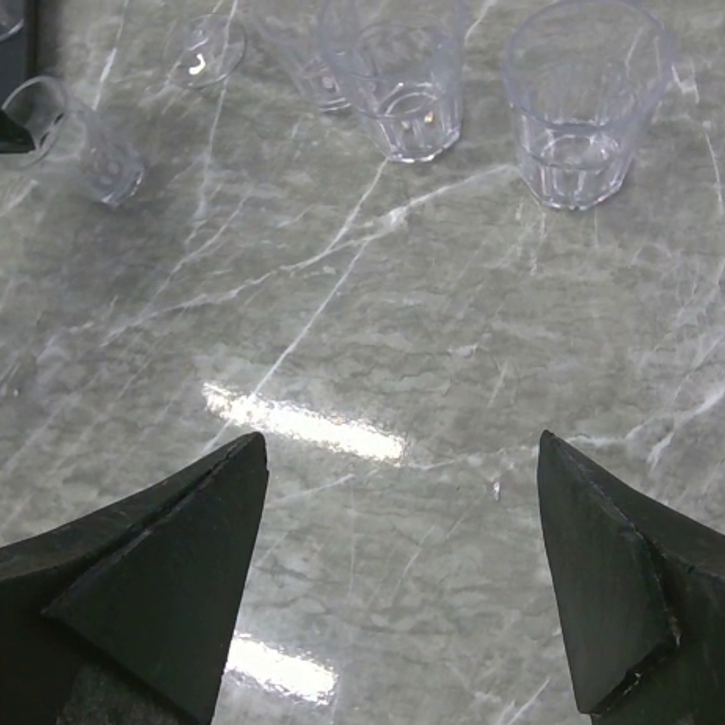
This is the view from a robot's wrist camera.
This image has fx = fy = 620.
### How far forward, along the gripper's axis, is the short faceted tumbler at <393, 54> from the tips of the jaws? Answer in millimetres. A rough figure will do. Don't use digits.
Three hundred seventy-seven millimetres

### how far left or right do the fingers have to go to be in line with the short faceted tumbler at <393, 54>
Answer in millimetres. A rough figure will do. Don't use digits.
Left: seventeen millimetres

